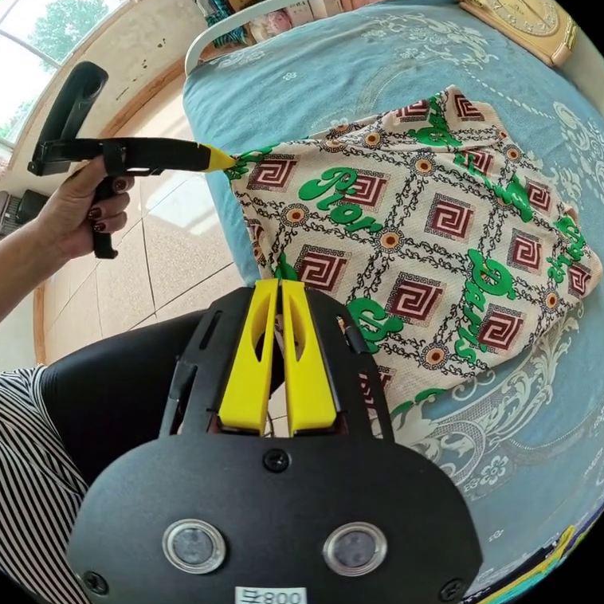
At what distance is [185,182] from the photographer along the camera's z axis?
3.296 feet

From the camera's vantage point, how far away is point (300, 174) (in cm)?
23.6

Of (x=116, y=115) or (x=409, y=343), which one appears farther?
(x=116, y=115)

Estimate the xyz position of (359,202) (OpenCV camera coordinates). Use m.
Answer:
(0.065, -0.106, 0.225)

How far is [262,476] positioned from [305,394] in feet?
0.10

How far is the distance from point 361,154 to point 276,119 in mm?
141

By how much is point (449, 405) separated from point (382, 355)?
0.334 ft

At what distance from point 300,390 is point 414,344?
0.616 feet

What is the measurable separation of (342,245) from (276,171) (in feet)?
0.40

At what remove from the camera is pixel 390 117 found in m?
0.21

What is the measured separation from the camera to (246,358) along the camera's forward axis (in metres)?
0.07

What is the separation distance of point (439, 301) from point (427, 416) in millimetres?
125

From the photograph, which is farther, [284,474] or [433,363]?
[433,363]

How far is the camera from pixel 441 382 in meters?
0.20

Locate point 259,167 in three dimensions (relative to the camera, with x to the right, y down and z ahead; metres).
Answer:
(-0.050, -0.166, 0.242)

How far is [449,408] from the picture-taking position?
205 mm

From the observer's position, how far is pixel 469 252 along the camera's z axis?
0.658ft

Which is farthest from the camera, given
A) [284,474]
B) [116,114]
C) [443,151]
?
[116,114]

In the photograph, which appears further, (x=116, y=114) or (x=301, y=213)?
(x=116, y=114)

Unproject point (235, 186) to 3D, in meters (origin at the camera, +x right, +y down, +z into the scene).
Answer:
(-0.083, -0.148, 0.254)

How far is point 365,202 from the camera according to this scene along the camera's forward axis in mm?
224

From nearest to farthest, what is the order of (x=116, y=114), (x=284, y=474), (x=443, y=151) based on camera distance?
(x=284, y=474), (x=443, y=151), (x=116, y=114)

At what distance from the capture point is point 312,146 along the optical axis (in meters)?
0.23
